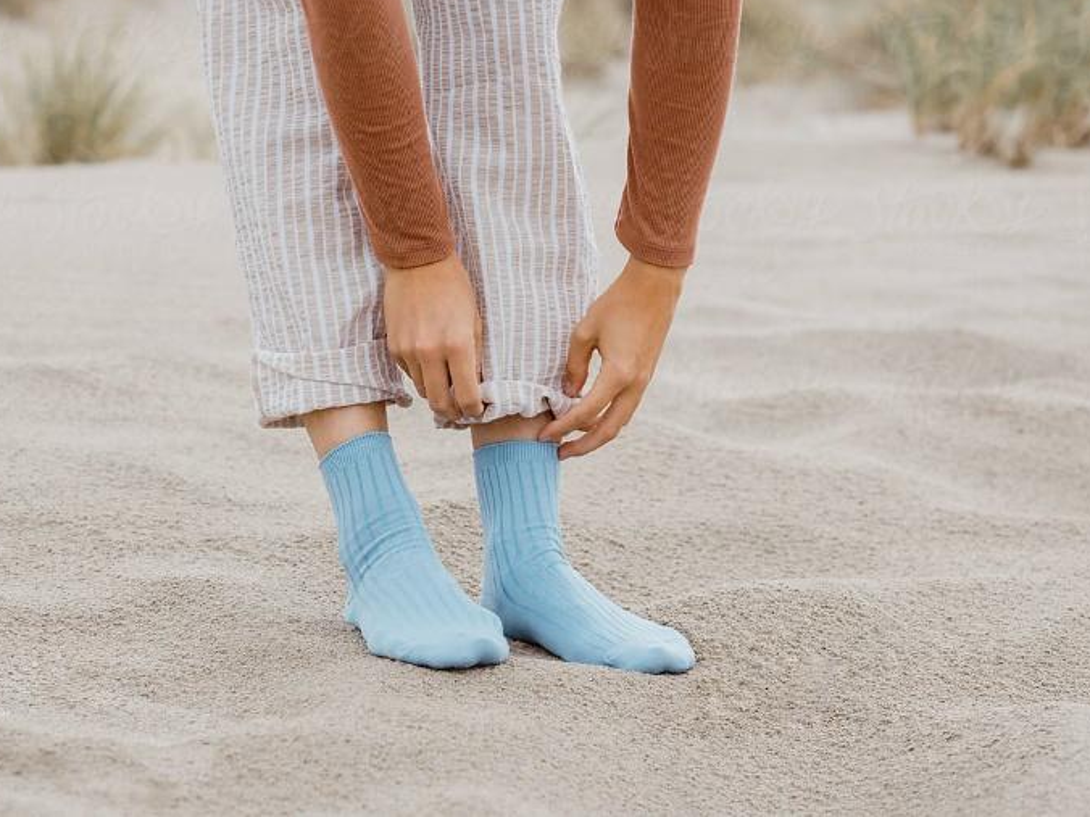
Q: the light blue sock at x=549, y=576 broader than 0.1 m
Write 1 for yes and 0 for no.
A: 0
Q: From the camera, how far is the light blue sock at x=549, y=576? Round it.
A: Its depth is about 2.1 m.
